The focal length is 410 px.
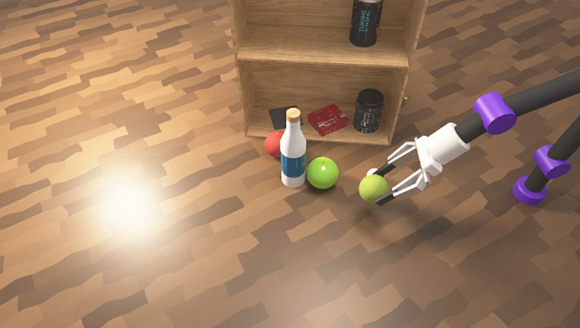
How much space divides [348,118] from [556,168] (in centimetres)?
51.2

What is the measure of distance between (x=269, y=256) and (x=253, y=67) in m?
0.541

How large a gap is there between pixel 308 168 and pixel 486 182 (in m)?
0.463

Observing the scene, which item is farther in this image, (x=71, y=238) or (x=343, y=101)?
(x=343, y=101)

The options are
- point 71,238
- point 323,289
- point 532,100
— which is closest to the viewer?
point 532,100

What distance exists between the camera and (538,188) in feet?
3.188

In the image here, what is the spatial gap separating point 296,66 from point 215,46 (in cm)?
43.7

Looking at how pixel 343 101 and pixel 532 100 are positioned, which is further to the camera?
pixel 343 101

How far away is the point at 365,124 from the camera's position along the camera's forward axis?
1124 millimetres

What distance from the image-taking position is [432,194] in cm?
102.8

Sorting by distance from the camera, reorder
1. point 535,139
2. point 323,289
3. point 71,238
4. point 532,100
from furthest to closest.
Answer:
point 535,139
point 71,238
point 323,289
point 532,100

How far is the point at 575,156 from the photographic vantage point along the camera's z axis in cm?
110.5

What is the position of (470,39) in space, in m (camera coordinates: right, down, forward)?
(0.644, -0.447, 1.462)

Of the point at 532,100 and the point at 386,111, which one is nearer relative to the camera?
the point at 532,100

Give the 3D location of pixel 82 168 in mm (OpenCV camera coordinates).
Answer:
(-550, 11, 1092)

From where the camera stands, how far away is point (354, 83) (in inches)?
46.08

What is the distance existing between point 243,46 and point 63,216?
60.0 cm

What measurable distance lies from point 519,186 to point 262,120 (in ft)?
2.277

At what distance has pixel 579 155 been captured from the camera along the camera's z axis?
1.107m

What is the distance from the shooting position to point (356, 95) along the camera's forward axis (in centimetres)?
120.3

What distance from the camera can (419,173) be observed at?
2.655ft

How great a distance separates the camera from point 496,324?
822mm

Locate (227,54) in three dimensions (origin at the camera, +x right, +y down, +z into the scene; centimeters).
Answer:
(-21.6, -37.8, 141.3)
